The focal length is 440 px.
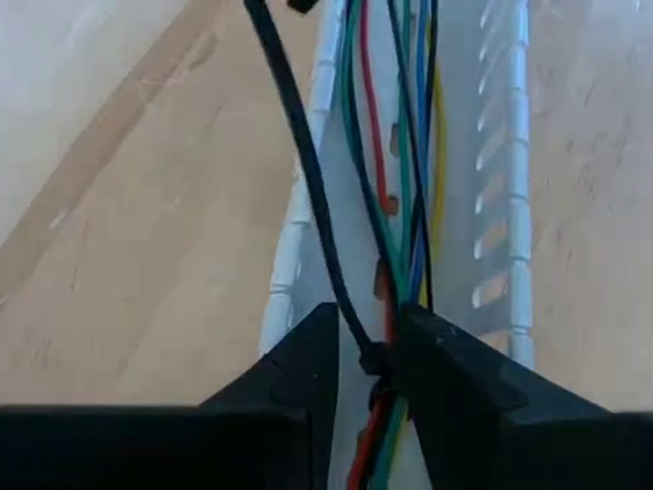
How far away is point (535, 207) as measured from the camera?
5.91 inches

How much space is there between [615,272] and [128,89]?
0.587 ft

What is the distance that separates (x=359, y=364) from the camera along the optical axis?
128 mm

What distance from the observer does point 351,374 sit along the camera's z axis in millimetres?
128

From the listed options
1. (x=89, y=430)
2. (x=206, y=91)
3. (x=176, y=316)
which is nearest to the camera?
(x=89, y=430)

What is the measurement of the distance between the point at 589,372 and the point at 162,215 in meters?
0.140

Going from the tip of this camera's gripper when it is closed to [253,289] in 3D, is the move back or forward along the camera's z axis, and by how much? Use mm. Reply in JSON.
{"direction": "forward", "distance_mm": 25}

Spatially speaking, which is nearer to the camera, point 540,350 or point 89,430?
point 89,430

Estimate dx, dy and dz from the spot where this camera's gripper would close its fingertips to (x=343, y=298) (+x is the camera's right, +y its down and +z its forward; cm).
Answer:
(-0.3, -0.4, 2.3)

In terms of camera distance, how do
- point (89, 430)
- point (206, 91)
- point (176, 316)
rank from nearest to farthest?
point (89, 430), point (176, 316), point (206, 91)

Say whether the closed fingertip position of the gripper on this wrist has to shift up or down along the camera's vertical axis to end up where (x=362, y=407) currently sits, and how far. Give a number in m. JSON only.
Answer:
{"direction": "down", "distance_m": 0.027}

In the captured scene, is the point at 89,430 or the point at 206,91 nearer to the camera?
the point at 89,430

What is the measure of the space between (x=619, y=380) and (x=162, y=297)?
13.9 cm

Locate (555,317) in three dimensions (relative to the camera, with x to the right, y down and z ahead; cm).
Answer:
(7.1, 2.3, 13.7)

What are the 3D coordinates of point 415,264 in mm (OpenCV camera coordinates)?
(28, 6, 138)

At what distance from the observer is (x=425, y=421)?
0.075m

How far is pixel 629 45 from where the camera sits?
178 mm

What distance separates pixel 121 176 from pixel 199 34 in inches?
2.58

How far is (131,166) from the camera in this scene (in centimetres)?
14.8

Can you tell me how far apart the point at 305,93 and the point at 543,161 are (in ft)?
0.294

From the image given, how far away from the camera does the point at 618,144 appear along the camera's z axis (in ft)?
0.527

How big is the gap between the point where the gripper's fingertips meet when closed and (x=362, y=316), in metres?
0.025

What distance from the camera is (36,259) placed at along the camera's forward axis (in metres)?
0.135

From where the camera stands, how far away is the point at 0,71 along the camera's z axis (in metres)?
0.159

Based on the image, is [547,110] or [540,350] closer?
[540,350]

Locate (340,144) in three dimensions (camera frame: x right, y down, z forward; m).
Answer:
(0.005, -0.034, 0.149)

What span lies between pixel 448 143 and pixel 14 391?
0.507 feet
